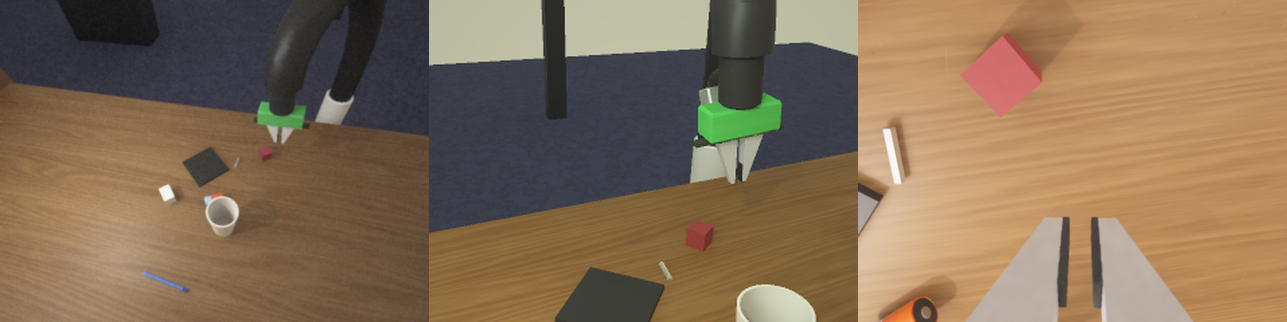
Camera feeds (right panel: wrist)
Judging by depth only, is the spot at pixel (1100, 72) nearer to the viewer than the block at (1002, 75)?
No
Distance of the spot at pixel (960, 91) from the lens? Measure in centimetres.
About 19.7cm
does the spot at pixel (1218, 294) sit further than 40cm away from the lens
No
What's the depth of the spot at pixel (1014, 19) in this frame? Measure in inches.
About 7.2in
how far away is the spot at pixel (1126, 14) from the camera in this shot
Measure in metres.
About 0.187m
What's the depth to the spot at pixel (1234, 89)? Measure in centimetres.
About 21.1cm
